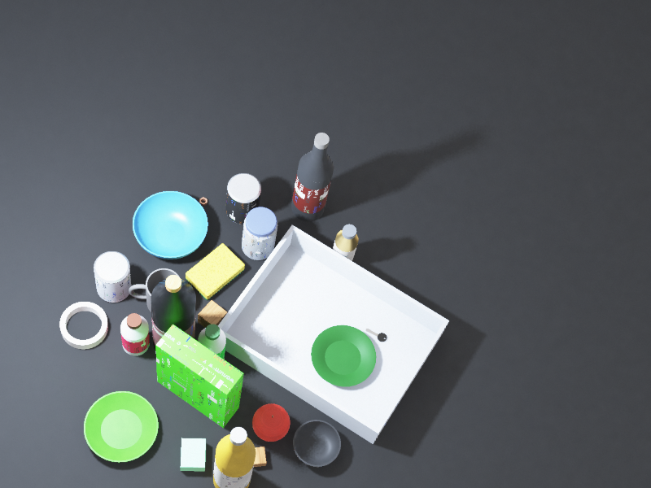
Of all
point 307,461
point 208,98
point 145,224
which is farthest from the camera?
point 208,98

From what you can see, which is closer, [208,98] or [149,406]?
[149,406]

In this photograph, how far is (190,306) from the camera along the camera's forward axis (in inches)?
92.23

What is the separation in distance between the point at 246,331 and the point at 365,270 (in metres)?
0.289

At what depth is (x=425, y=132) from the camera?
2863 millimetres

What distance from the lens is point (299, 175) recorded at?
8.468 ft

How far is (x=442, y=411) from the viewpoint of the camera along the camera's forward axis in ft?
8.402

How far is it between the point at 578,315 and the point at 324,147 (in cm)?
70.9

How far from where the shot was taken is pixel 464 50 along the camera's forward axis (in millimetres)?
2981

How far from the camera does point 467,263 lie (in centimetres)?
272.2

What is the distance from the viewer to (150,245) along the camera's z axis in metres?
2.643

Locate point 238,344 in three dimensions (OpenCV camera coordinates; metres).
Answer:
(-0.181, 0.208, 2.497)

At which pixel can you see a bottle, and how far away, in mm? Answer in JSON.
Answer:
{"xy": [312, 181], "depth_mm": 2559}

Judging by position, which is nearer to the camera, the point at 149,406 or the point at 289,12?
the point at 149,406

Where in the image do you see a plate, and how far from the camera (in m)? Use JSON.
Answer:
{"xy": [120, 426], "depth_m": 2.466}

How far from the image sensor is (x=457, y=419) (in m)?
2.558

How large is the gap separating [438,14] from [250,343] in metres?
1.010

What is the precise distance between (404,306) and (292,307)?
0.802ft

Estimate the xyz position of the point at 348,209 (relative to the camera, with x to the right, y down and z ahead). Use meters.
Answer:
(0.053, -0.079, 2.750)
